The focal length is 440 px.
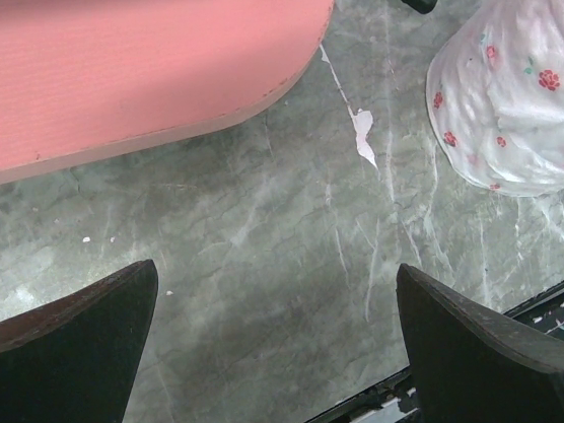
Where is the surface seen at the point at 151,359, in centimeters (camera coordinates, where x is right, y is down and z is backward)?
(-5.9, 6.7, -19.6)

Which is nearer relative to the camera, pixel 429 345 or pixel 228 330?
pixel 429 345

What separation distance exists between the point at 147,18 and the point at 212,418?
18.3 centimetres

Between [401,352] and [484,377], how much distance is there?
148 millimetres

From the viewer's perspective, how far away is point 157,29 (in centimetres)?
19.9

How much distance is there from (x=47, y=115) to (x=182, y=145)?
61mm

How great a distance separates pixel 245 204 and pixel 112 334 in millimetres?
115

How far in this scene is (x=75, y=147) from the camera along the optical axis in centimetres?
18.1

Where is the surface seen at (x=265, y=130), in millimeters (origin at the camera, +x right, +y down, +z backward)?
(-9, -42, -231)

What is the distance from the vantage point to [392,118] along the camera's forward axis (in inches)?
9.80

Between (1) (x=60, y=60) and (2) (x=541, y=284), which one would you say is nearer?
(1) (x=60, y=60)

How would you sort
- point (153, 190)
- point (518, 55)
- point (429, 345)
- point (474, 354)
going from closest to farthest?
point (474, 354) → point (429, 345) → point (518, 55) → point (153, 190)

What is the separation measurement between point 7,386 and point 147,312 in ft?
0.23

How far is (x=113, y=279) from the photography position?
0.397ft

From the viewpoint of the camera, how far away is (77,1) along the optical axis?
0.20 meters

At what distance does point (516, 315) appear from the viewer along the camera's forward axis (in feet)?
0.79

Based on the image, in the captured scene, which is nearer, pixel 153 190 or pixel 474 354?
pixel 474 354

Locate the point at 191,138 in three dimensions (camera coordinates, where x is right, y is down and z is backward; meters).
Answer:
(-0.045, -0.036, -0.222)

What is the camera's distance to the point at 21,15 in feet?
0.62

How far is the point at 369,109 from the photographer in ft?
0.81

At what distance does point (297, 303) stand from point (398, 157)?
0.326 feet

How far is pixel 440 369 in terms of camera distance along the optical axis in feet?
0.34

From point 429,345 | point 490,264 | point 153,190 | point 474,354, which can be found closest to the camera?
point 474,354
